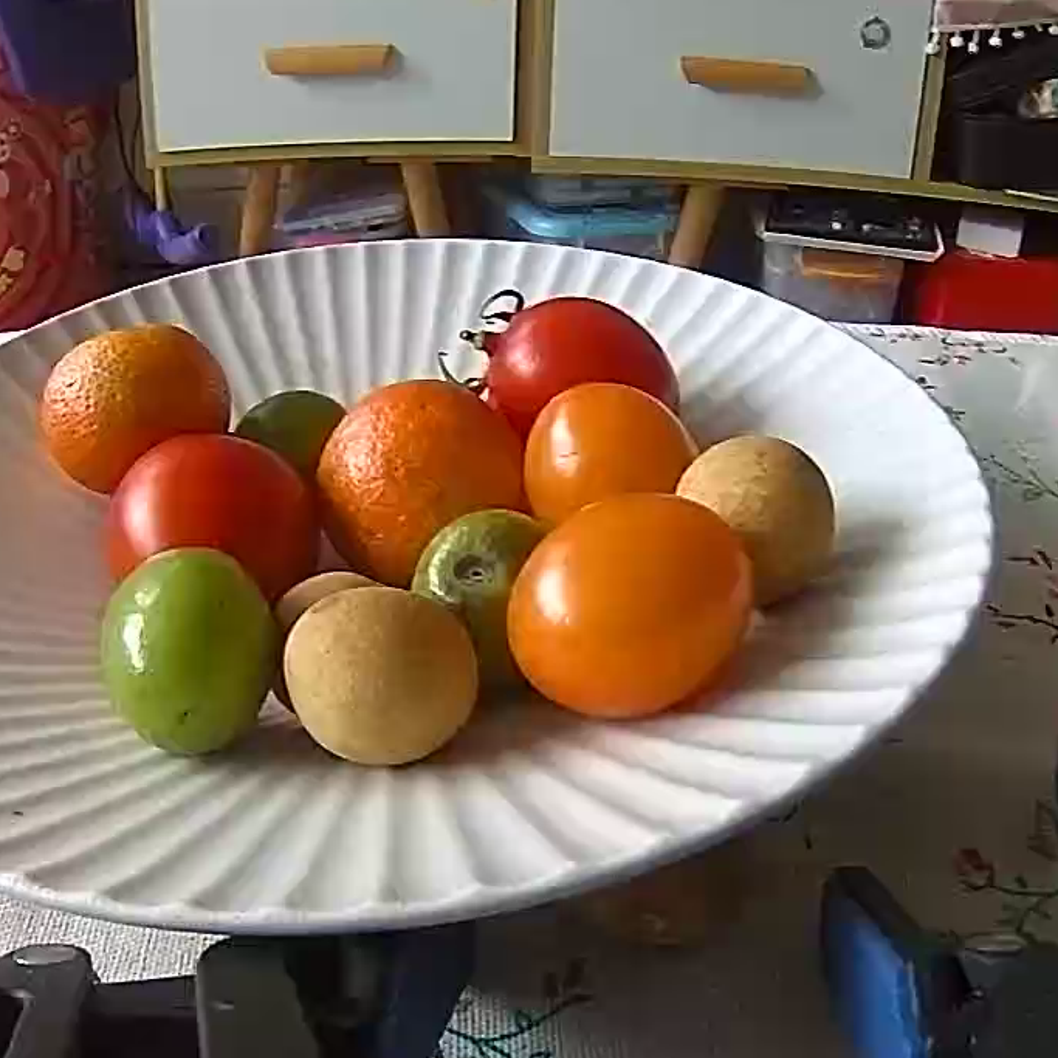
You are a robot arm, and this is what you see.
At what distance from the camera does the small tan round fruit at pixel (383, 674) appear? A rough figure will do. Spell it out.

fifteen centimetres

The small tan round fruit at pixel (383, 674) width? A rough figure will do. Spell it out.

three centimetres

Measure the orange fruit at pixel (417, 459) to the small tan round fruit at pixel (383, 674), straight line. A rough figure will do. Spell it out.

five centimetres

